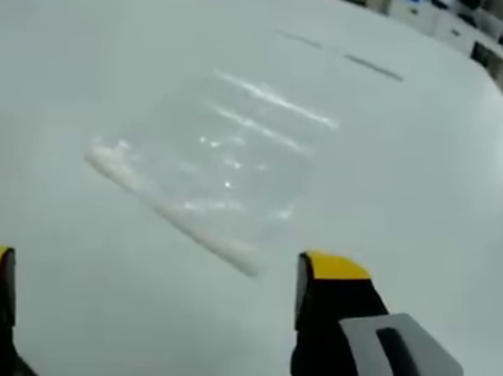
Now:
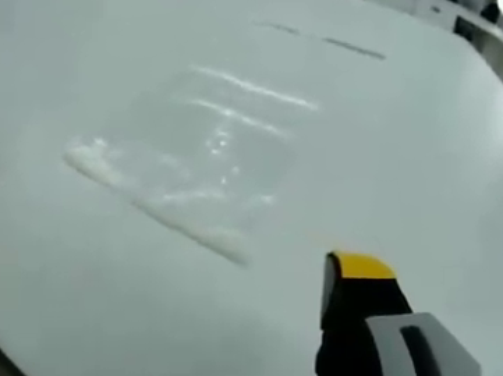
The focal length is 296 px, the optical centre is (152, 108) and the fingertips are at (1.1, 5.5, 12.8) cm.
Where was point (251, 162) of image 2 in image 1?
[268, 174]
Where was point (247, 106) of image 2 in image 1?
[266, 117]
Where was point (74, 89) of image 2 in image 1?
[97, 88]
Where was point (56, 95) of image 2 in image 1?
[79, 92]
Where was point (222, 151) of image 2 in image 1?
[240, 161]
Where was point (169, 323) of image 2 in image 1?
[182, 331]
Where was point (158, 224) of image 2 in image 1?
[176, 232]
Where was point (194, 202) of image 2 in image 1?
[213, 212]
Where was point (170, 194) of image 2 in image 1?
[190, 202]
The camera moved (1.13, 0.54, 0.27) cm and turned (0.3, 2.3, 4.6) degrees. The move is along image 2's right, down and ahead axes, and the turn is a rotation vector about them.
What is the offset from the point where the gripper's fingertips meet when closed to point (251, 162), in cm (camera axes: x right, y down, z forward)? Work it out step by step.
Same point in image 1: (268, 174)
Lens distortion: too large to triangulate
Depth by eye ≈ 23.3 cm
Right of the camera ≈ 8.2 cm
Down from the camera ≈ 4.5 cm
Offset = (right, down, depth) - fingertips = (8.2, 4.5, 23.3) - (1.1, 5.5, 12.8) = (7.1, -1.0, 10.5) cm
Between the fingers? no
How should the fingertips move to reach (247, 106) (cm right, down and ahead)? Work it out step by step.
Same point in image 1: (266, 117)
Lens distortion: small
With the camera's turn undone = (266, 117) rotated by (-0.3, -2.3, -4.6) degrees = (253, 110)
Disparity in x = 253 - 247 = 6 px, too small to triangulate
Depth by eye ≈ 29.7 cm
Right of the camera ≈ 9.8 cm
Down from the camera ≈ -0.2 cm
Offset = (right, down, depth) - fingertips = (9.8, -0.2, 29.7) - (1.1, 5.5, 12.8) = (8.7, -5.7, 16.9) cm
Between the fingers? no
